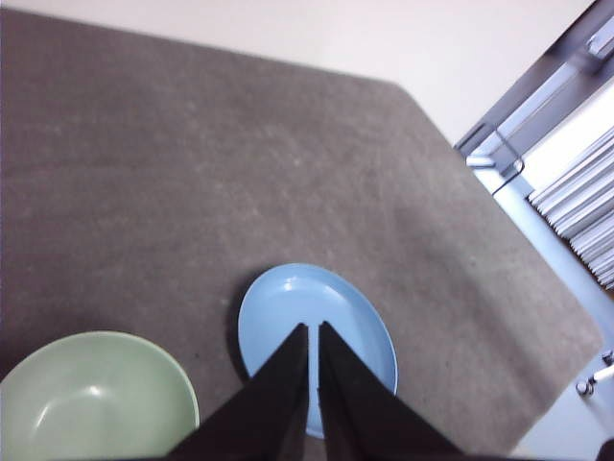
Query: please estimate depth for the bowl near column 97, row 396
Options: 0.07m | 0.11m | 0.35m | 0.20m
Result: 0.35m
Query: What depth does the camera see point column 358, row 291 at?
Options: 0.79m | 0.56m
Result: 0.56m
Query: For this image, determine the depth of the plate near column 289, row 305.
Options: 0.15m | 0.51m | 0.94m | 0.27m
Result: 0.51m
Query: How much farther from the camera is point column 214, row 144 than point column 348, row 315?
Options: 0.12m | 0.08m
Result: 0.08m
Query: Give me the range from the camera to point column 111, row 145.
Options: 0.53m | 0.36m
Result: 0.53m
